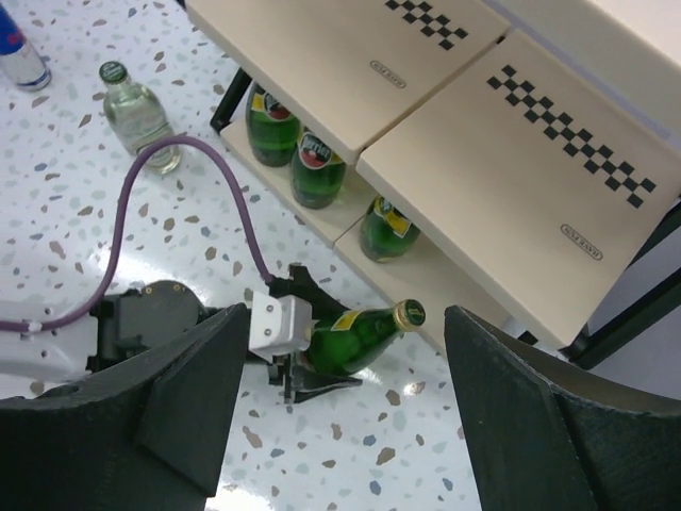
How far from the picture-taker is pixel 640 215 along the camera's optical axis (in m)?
0.376

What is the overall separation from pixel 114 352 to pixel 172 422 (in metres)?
0.309

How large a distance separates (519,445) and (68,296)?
1.897 ft

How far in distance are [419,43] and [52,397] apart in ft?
1.432

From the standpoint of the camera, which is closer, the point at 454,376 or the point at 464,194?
the point at 454,376

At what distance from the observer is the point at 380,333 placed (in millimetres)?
393

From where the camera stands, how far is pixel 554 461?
6.8 cm

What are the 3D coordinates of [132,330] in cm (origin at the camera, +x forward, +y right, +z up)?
(32.5, -16.9, -5.4)

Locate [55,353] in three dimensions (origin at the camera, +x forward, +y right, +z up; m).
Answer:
(0.315, -0.223, -0.070)

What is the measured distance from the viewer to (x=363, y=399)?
1.689ft

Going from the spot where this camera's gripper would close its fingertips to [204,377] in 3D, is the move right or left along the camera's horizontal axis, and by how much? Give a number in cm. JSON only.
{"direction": "left", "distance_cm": 3.5}

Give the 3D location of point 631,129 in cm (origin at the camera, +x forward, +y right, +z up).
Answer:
(40.8, 27.9, 13.1)

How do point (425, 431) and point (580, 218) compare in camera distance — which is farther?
point (425, 431)

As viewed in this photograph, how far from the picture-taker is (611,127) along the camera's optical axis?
40.7cm

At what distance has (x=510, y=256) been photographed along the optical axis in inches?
13.50

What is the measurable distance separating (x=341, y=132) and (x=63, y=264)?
41.0cm

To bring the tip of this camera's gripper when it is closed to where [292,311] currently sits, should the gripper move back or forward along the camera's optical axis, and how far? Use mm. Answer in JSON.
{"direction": "forward", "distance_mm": 179}

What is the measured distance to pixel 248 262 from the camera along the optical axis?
55.7 centimetres

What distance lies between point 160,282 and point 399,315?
204 millimetres

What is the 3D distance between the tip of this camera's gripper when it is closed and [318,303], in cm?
29.1

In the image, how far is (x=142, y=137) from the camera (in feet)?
1.644

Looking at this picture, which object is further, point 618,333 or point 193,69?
point 193,69

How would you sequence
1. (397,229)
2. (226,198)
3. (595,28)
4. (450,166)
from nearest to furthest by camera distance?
(595,28) < (450,166) < (397,229) < (226,198)

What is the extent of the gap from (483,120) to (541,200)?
0.303 ft

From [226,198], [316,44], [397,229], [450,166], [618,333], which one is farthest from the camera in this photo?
[226,198]

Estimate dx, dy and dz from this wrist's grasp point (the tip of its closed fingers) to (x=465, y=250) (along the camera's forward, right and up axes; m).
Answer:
(0.189, 0.096, 0.027)

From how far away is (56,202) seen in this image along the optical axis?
55.4 cm
